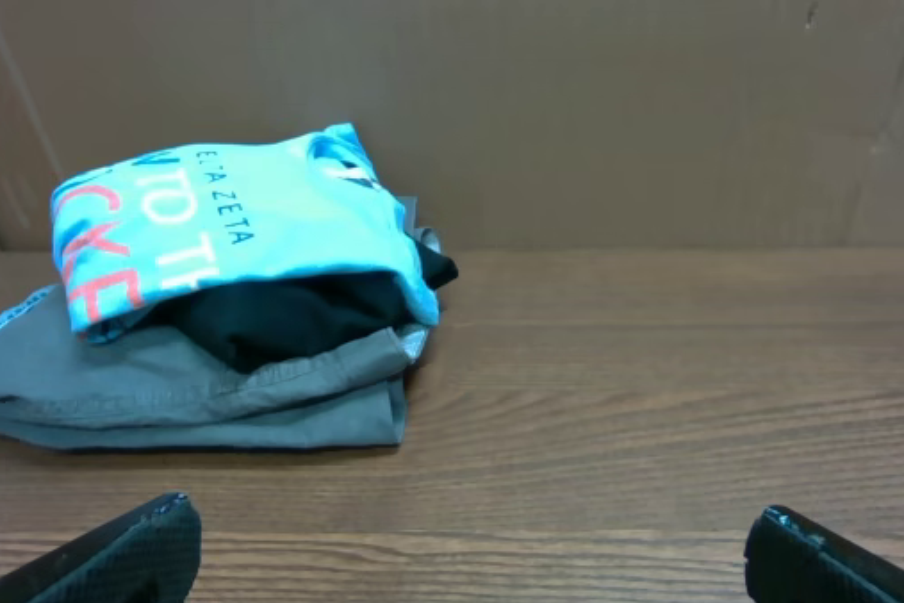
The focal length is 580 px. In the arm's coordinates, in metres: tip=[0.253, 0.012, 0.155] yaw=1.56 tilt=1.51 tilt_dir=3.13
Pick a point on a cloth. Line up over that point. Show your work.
Cloth: at (197, 216)
Spot straight below the gripper: below the picture
Gap right in the picture ≈ -0.177 m
Gap up in the picture ≈ 0.280 m
Picture right, in the arm's axes = (cos(yaw), sin(yaw)) = (cos(1.56), sin(1.56)) = (0.011, 1.000)
Picture up, in the arm's axes = (-sin(yaw), cos(yaw)) = (-1.000, 0.011)
Move = gap right · picture right + gap up · picture up = -0.177 · (0.011, 1.000) + 0.280 · (-1.000, 0.011) = (-0.282, -0.174) m
New position = tip + move = (0.253, 0.012) + (-0.282, -0.174) = (-0.029, -0.162) m
Length of the move = √((-0.282)² + (-0.174)²) = 0.331 m
Lined up before moving (within 0.02 m)? 0.331 ≥ 0.02, so no
